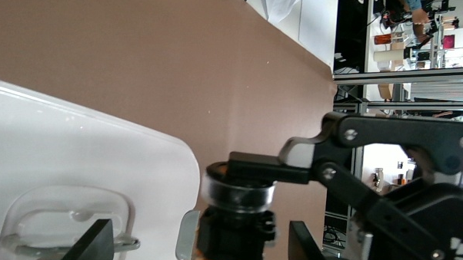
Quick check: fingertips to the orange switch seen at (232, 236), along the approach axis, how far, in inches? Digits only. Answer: 1.3
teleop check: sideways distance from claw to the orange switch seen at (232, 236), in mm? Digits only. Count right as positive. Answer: 19
